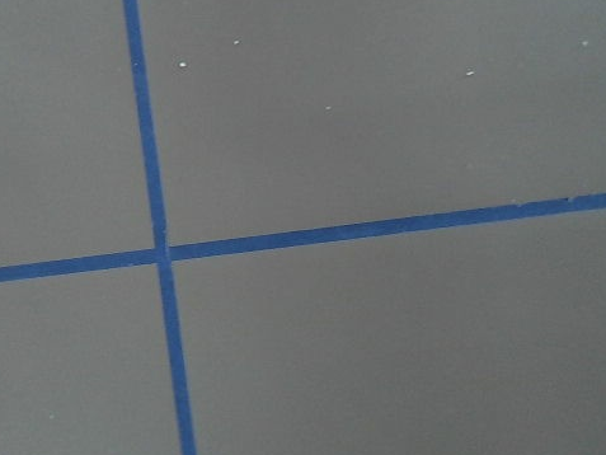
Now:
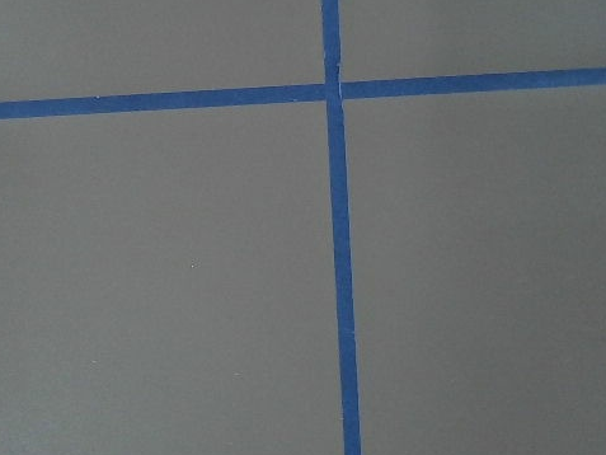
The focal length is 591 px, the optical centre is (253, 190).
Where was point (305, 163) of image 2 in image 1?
[142, 319]
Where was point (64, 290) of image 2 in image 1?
out of view
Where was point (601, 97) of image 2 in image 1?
[396, 244]
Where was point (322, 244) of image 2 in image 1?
[161, 392]
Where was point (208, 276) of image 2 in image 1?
[63, 426]
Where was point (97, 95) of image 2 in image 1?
out of view
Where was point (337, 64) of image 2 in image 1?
[163, 231]
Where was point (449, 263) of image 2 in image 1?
[274, 403]
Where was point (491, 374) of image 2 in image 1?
out of view
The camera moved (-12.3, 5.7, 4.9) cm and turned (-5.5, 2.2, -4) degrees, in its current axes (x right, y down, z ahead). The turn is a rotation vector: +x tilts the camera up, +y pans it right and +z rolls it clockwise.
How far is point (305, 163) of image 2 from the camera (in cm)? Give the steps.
Same point in image 1: (142, 319)
Lens distortion: small
Without the rotation = (142, 319) rotated by (5.5, -2.2, 4) degrees = (114, 253)
Parallax in x = 114 - 305 = -191 px
Pixels from centre = 114 - 253 = -139 px
Depth = (focal length × move right - pixels from centre × move ahead) / parallax = (591 × (-12.3) - (-139) × 4.9) / (-191) = (-7269.3 - (-681.1)) / (-191) = -6588.2 / (-191) = 34.5 cm
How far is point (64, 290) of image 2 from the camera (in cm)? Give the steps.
Same point in image 1: out of view, so can't triangulate
Estimated depth ≈ 34.9 cm
